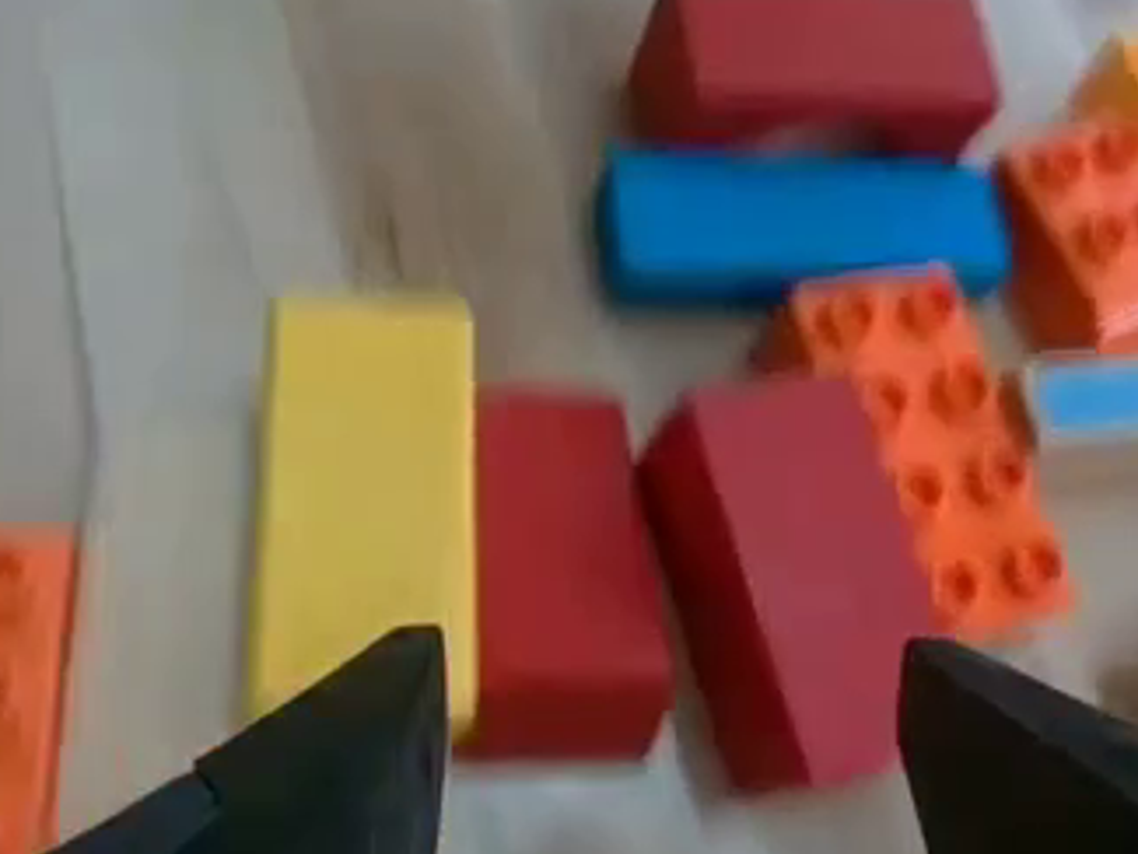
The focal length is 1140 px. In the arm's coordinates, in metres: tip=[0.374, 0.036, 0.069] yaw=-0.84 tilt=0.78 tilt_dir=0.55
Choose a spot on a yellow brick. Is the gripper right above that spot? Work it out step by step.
Yellow brick: at (365, 547)
Where the gripper would land: (563, 791)
Offset right in the picture ≈ -0.033 m
Offset up in the picture ≈ 0.027 m
Picture right, in the arm's axes = (cos(yaw), sin(yaw)) = (cos(-0.84), sin(-0.84)) = (0.667, -0.745)
Picture up, in the arm's axes = (-sin(yaw), cos(yaw)) = (0.745, 0.667)
Move = offset right * picture right + offset up * picture up = -0.033 * (0.667, -0.745) + 0.027 * (0.745, 0.667) = (-0.002, 0.043) m
New position = tip + move = (0.374, 0.036) + (-0.002, 0.043) = (0.372, 0.079) m
Distance to move = sqrt((-0.002)^2 + 0.043^2) = 0.043 m
Lined up (within 0.02 m)? 0.043 >= 0.02, so no
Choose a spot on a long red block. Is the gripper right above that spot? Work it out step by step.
Long red block: at (576, 652)
Where the gripper would land: (563, 791)
Offset right in the picture ≈ -0.002 m
Offset up in the picture ≈ 0.016 m
Picture right, in the arm's axes = (cos(yaw), sin(yaw)) = (cos(-0.84), sin(-0.84)) = (0.667, -0.745)
Picture up, in the arm's axes = (-sin(yaw), cos(yaw)) = (0.745, 0.667)
Move = offset right * picture right + offset up * picture up = -0.002 * (0.667, -0.745) + 0.016 * (0.745, 0.667) = (0.011, 0.012) m
New position = tip + move = (0.374, 0.036) + (0.011, 0.012) = (0.385, 0.048) m
Distance to move = sqrt(0.011^2 + 0.012^2) = 0.016 m
Lined up (within 0.02 m)? 0.016 < 0.02, so yes
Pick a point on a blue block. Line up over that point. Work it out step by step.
Blue block: at (723, 229)
Where the gripper would land: (563, 791)
Offset right in the picture ≈ 0.025 m
Offset up in the picture ≈ 0.095 m
Picture right, in the arm's axes = (cos(yaw), sin(yaw)) = (cos(-0.84), sin(-0.84)) = (0.667, -0.745)
Picture up, in the arm's axes = (-sin(yaw), cos(yaw)) = (0.745, 0.667)
Move = offset right * picture right + offset up * picture up = 0.025 * (0.667, -0.745) + 0.095 * (0.745, 0.667) = (0.087, 0.045) m
New position = tip + move = (0.374, 0.036) + (0.087, 0.045) = (0.461, 0.081) m
Distance to move = sqrt(0.087^2 + 0.045^2) = 0.098 m
Lined up before the move (within 0.02 m)? 0.098 >= 0.02, so no
